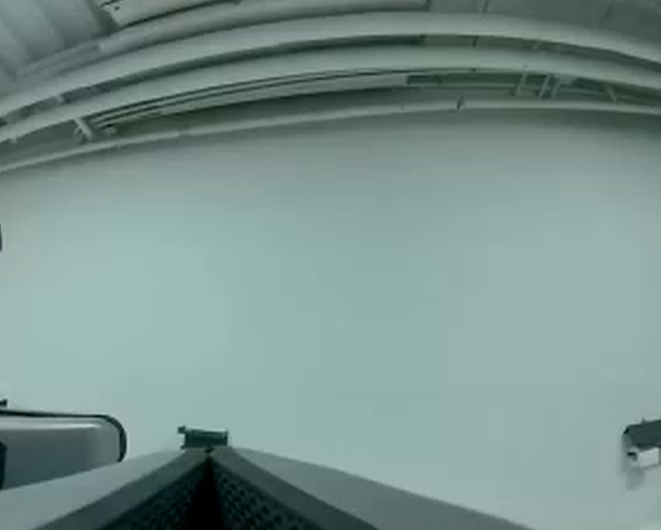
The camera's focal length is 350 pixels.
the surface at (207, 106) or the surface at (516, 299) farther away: surface at (207, 106)
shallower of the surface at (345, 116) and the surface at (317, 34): surface at (317, 34)
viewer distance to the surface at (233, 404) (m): 1.2
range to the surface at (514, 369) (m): 1.3
